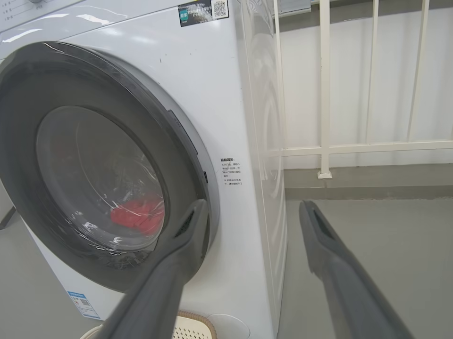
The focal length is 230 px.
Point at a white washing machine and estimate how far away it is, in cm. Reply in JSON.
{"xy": [117, 90], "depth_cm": 30.2}
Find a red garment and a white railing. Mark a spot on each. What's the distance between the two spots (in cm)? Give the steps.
Red garment: at (138, 214), depth: about 55.4 cm
White railing: at (324, 149), depth: about 125.6 cm
Offset in the image plane: about 74.0 cm
Depth offset = 125.6 - 55.4 = 70.2 cm
Distance = sqrt(offset in the image plane^2 + depth offset^2) = sqrt(74.0^2 + 70.2^2) = 102.0 cm
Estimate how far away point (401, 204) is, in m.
1.079
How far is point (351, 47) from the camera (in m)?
1.124
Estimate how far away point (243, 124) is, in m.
0.333
